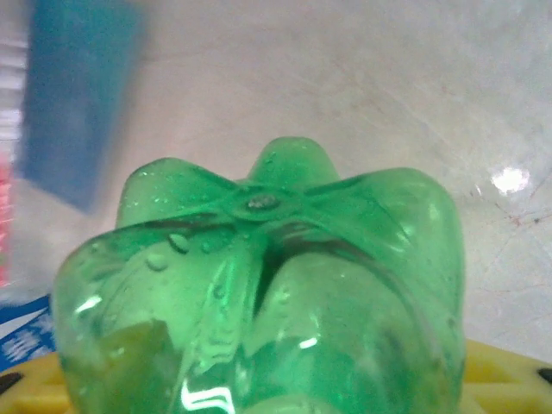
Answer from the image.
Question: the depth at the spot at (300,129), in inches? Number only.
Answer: 4.6

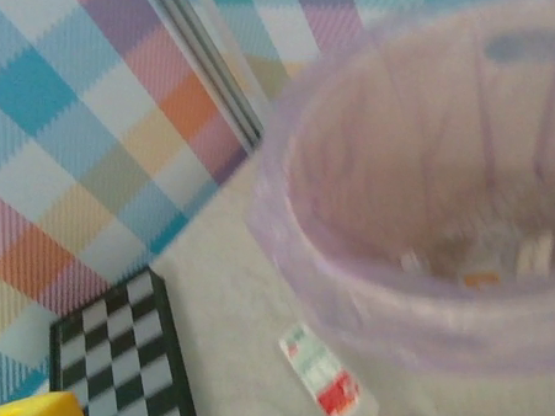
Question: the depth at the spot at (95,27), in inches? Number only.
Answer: 28.0

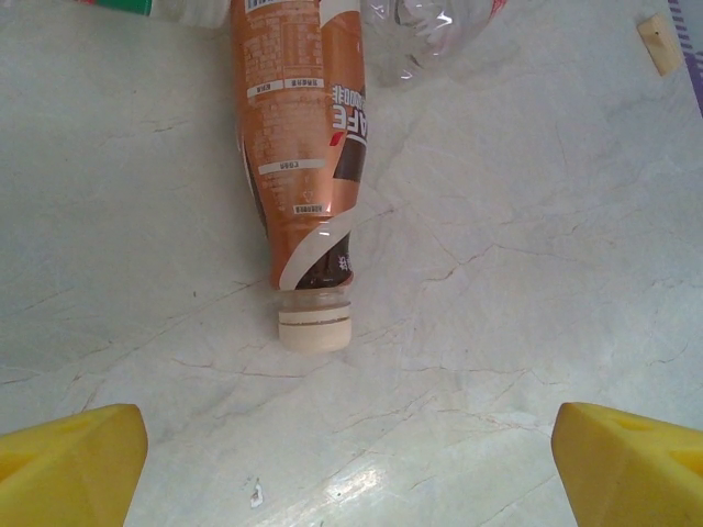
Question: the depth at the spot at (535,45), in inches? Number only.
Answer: 13.8

